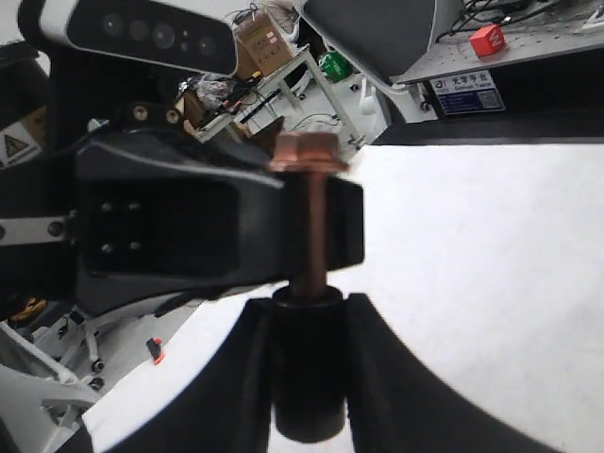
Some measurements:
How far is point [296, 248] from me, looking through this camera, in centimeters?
approximately 11.2 cm
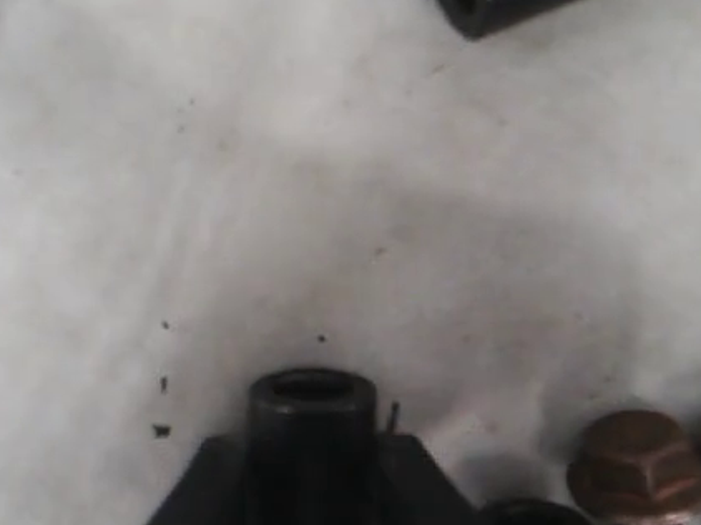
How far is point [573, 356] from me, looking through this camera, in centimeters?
approximately 13.1 cm
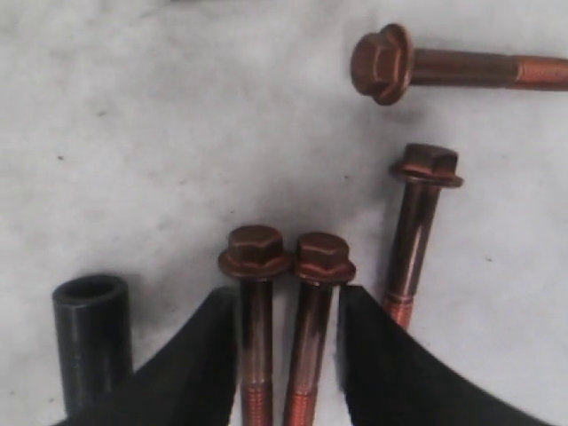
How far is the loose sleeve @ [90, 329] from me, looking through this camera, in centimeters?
approximately 10.8 cm
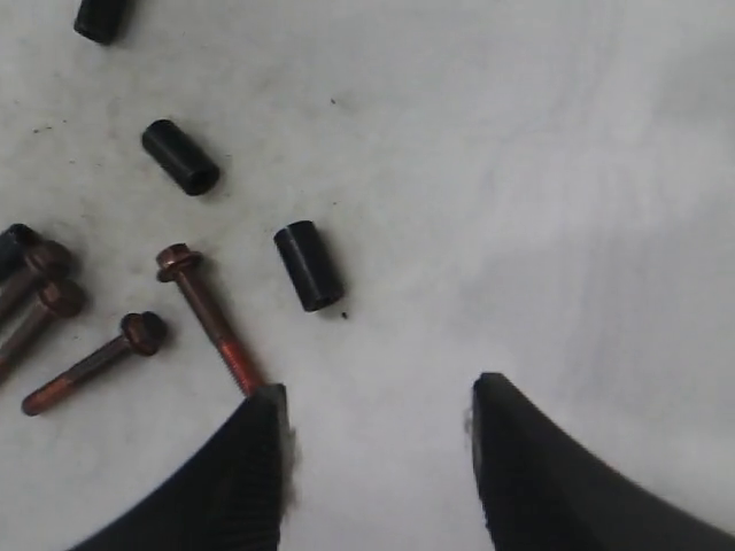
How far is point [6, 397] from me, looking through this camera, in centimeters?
approximately 25.4 cm
